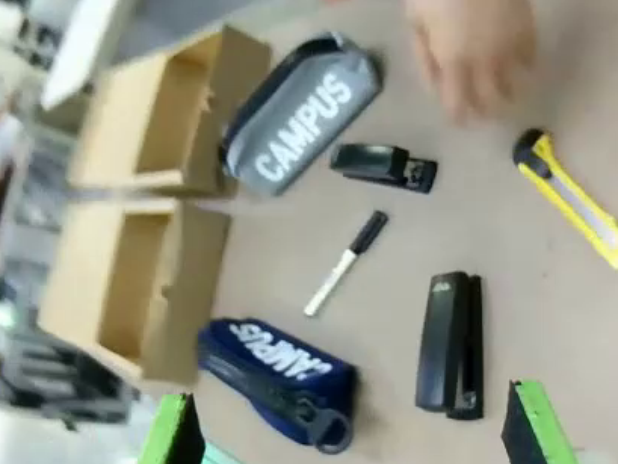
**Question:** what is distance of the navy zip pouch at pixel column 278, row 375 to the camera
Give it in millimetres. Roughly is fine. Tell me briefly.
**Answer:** Maybe 514mm.

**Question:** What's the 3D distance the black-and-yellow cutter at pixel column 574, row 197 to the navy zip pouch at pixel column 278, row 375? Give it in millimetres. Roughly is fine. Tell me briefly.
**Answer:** About 311mm.

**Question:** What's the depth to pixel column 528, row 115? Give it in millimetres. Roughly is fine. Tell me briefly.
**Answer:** Pixel column 528, row 115 sits about 452mm away.

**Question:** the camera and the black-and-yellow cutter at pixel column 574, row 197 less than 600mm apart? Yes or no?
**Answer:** yes

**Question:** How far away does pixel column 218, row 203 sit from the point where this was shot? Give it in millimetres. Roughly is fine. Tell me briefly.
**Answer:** Around 796mm.

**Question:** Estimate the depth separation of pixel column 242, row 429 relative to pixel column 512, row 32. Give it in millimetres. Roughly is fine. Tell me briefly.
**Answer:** 276mm, approximately.

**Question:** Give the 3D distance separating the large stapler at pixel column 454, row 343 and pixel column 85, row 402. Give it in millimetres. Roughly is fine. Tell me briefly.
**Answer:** It's about 2356mm.

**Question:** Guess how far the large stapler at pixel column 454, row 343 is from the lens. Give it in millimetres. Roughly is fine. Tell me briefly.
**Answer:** The large stapler at pixel column 454, row 343 sits about 409mm away.

